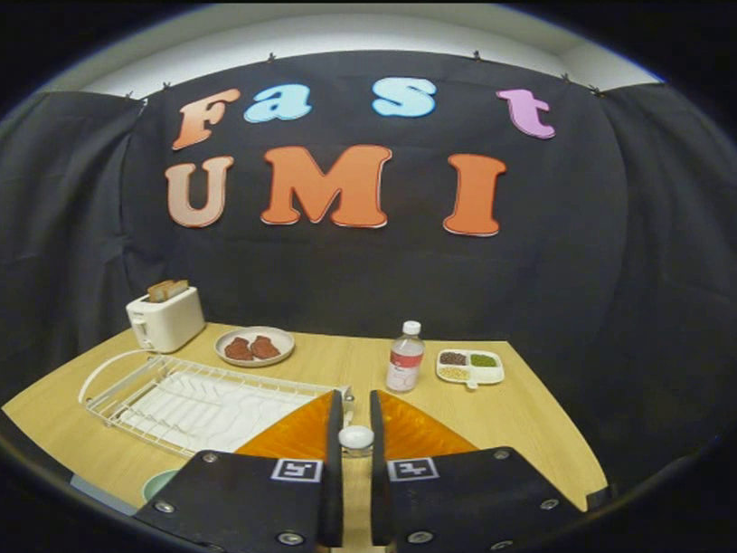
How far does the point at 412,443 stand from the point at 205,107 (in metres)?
1.037

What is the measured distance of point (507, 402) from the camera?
1.668 ft

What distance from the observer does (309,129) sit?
2.257ft

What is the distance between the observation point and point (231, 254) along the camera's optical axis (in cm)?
80.4

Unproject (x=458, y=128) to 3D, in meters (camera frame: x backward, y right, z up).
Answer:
(-0.658, 0.238, 0.444)

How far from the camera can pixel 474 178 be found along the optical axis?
693 millimetres

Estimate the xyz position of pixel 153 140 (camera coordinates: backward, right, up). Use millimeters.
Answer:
(-706, -714, 550)

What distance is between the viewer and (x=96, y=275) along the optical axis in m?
0.729

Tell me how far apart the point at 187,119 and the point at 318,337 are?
89.3cm

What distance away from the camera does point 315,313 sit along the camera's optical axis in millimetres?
818

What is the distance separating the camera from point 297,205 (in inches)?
29.56

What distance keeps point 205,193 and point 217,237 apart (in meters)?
0.164

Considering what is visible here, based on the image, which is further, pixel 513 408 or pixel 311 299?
pixel 311 299

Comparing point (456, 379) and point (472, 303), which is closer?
point (456, 379)

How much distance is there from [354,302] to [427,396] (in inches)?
14.38

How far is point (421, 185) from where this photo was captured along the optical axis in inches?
27.93
